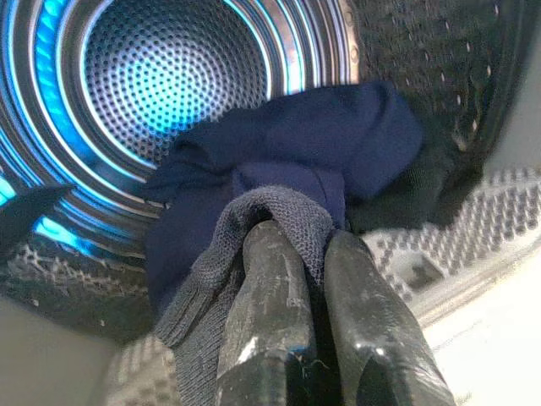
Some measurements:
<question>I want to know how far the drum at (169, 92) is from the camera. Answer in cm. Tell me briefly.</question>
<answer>Along the camera's viewing axis, the drum at (169, 92) is 58.4 centimeters out.</answer>
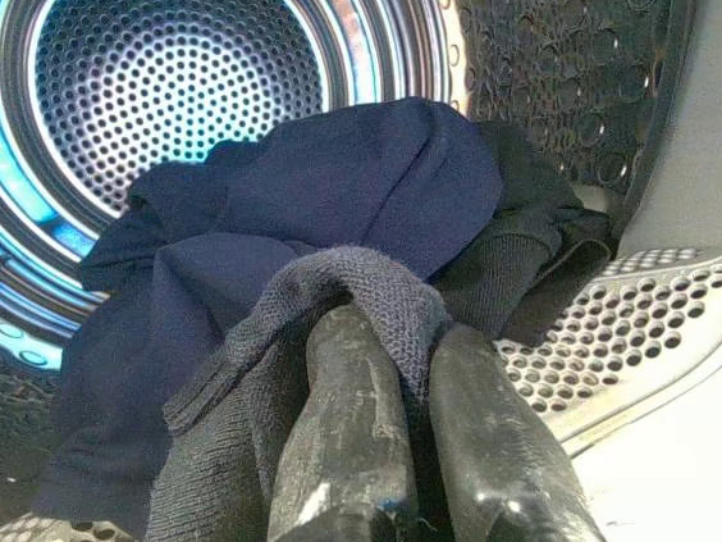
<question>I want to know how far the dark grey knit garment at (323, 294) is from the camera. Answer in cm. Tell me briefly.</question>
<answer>Along the camera's viewing axis, the dark grey knit garment at (323, 294) is 9.3 centimeters out.</answer>
